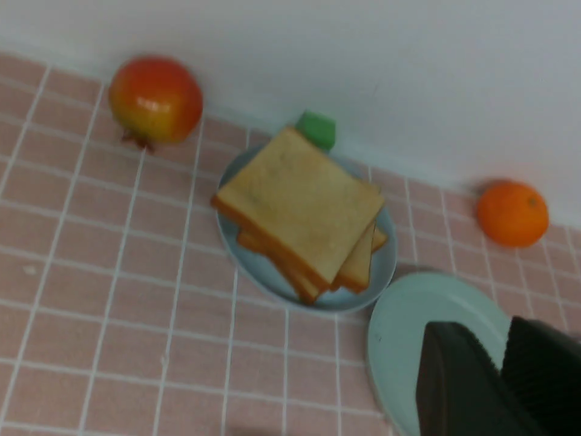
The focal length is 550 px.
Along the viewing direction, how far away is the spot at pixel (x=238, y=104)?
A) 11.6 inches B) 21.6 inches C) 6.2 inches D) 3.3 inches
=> B
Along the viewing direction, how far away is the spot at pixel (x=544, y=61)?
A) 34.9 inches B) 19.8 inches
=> B
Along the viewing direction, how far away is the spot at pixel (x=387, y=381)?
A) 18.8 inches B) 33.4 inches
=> A
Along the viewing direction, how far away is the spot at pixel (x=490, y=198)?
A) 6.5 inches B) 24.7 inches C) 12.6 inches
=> B
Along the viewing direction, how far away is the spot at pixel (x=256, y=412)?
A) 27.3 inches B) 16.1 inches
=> B
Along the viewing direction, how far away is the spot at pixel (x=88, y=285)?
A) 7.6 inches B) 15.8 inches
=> B
